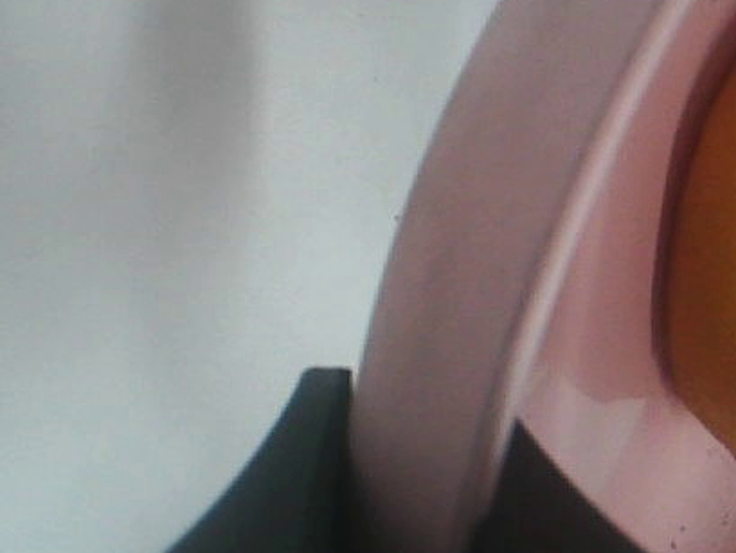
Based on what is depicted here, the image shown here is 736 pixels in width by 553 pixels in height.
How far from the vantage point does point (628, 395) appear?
0.151 meters

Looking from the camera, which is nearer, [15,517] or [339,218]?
[15,517]

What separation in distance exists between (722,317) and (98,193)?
122 mm

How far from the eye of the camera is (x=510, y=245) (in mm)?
73

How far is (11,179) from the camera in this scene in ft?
0.566

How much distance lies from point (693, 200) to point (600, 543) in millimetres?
80

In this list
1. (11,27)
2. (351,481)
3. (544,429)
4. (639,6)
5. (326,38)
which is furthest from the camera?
(326,38)

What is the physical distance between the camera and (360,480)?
8.8 centimetres

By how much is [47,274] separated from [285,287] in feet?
0.226

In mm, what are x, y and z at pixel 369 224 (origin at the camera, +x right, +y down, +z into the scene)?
(1, -15, 258)

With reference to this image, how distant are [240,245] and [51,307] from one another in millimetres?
50

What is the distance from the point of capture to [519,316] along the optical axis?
7.2cm

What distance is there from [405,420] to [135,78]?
0.417 feet

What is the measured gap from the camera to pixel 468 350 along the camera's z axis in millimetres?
76

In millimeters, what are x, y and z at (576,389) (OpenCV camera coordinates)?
(32, 17, 138)

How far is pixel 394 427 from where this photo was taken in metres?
0.082

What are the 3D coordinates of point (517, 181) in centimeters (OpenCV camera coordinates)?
(1.2, -0.8, 7.4)

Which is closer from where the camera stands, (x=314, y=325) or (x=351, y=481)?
(x=351, y=481)

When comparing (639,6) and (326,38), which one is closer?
(639,6)

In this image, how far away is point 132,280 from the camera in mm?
199

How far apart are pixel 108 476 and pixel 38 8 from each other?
4.14 inches

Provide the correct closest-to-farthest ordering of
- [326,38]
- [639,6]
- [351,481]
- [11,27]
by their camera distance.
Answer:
1. [639,6]
2. [351,481]
3. [11,27]
4. [326,38]

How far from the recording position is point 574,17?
7.4 cm
